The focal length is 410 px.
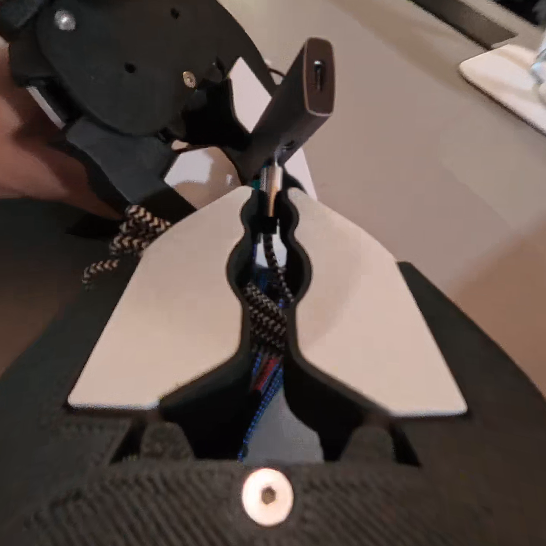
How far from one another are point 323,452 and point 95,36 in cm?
17.0

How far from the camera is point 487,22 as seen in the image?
0.507 metres

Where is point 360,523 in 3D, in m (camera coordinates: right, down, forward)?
(0.010, 0.029, 0.053)

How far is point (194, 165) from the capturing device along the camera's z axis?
142 millimetres

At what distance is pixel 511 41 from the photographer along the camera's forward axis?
1.603ft

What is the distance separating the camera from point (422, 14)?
47.1 cm

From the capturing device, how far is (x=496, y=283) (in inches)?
9.92

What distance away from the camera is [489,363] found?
7.6cm

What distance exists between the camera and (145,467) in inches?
2.25

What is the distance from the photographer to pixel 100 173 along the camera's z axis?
121 mm

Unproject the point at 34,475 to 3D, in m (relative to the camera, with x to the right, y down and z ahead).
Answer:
(-0.033, 0.027, 0.060)

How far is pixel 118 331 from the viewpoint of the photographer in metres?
0.079

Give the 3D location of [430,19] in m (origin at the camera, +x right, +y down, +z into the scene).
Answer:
(0.196, -0.318, 0.467)
